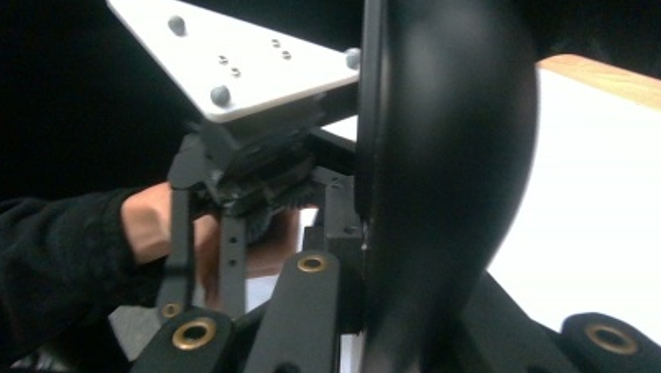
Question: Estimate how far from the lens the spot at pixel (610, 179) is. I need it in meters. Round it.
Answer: 0.33 m

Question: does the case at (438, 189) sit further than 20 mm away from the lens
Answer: Yes

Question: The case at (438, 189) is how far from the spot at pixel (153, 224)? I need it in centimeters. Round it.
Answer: 23 cm

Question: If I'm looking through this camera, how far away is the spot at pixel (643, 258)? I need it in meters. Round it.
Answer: 0.27 m

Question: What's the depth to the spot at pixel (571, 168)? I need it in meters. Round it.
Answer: 0.35 m

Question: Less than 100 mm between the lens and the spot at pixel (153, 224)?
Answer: No

